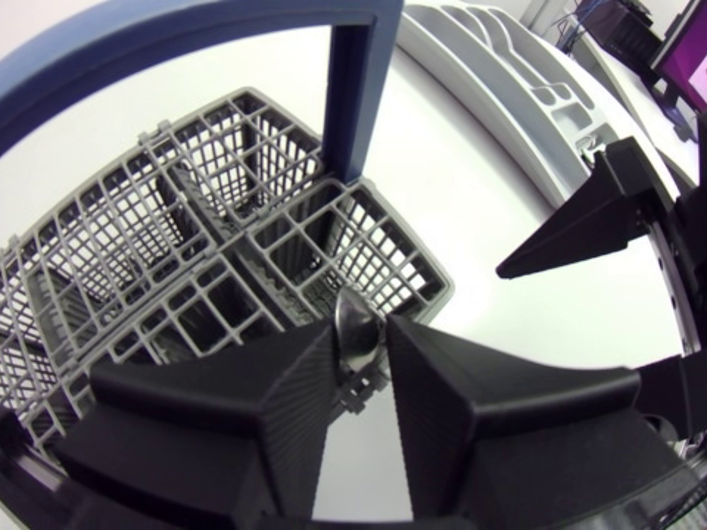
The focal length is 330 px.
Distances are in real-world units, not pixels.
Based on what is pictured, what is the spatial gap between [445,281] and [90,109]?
40.7 centimetres

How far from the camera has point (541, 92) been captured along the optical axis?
1.226 ft

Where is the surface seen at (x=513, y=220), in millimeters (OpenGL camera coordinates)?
(164, 44, -313)

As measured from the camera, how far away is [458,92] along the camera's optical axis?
0.353 meters

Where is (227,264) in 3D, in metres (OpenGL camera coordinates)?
(-0.047, 0.000, -0.118)

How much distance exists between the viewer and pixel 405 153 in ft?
1.032

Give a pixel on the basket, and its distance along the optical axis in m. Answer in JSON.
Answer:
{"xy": [203, 273], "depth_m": 0.117}

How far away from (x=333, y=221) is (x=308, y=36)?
0.365 m

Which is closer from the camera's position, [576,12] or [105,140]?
[105,140]

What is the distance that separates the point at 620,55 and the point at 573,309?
1151mm

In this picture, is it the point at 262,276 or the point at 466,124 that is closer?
the point at 262,276

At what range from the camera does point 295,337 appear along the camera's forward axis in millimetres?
81

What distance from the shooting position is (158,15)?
3.2 centimetres

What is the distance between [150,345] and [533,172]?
377mm

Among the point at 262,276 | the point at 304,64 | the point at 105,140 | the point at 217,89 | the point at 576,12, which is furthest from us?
the point at 576,12

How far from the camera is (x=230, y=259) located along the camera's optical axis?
121 millimetres

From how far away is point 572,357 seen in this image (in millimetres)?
268

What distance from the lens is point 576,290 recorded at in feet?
0.978
